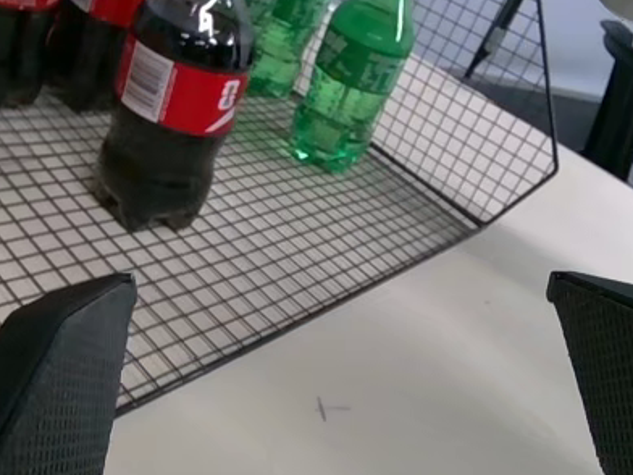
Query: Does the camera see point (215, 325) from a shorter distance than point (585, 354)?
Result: no
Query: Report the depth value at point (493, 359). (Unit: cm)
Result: 36.8
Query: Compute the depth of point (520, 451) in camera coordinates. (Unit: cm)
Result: 31.5
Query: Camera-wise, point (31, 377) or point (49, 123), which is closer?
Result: point (31, 377)
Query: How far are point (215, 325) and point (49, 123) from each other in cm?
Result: 17.7
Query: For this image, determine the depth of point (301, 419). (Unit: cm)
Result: 27.4
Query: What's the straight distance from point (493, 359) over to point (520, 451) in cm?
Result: 6.3
